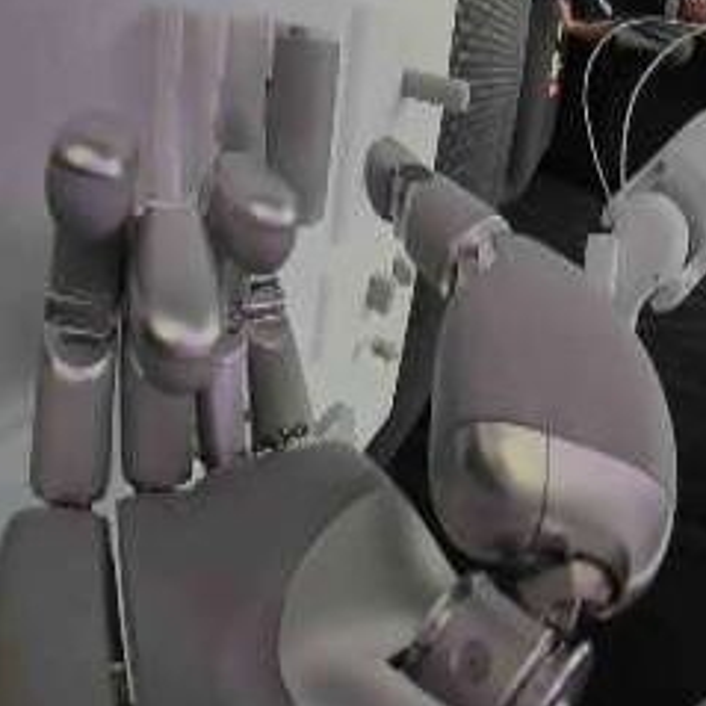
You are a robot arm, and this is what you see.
| further back: the spot at (373, 270) or the bars at (305, 119) | The spot at (373, 270) |
| larger camera distance the spot at (13, 39) or the spot at (311, 81) | The spot at (311, 81) |
